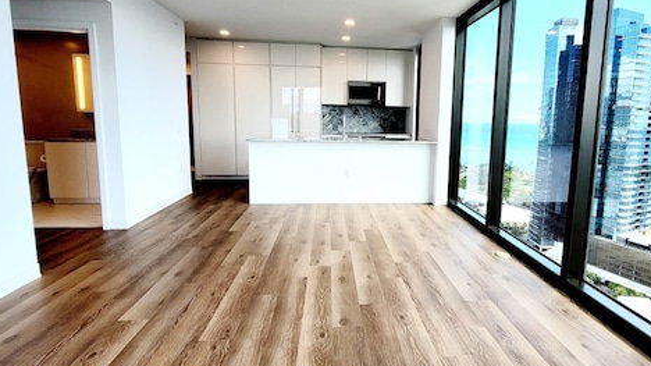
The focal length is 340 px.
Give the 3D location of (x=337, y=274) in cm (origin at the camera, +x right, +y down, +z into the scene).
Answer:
(11, 68, 259)

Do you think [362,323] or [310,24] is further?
[310,24]

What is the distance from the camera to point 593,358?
1.55m

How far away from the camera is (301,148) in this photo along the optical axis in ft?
15.8

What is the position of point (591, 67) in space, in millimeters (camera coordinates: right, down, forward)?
(1700, -735, 1957)

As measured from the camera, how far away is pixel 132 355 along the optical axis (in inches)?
70.5

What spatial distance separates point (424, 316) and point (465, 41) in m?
3.62

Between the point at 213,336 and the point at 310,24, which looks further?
the point at 310,24

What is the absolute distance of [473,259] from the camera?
2801 millimetres

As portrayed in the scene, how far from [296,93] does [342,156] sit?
80.9 inches

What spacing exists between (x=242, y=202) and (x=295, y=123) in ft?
6.68

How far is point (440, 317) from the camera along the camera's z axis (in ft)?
6.46

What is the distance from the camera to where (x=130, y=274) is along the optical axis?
272cm

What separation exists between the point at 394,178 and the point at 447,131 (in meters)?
0.99

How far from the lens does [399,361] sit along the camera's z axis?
1.63m

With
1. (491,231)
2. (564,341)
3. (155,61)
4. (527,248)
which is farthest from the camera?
(155,61)

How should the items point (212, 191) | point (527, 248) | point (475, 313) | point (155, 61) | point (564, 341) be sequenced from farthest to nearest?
point (212, 191)
point (155, 61)
point (527, 248)
point (475, 313)
point (564, 341)

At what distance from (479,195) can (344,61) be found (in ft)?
12.0

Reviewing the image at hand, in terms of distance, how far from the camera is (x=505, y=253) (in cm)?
289

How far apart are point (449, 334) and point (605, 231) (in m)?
1.23

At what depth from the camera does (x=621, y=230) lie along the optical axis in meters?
1.89

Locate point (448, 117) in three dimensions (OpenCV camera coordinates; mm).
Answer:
(1690, -890, 4448)

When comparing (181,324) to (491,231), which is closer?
(181,324)
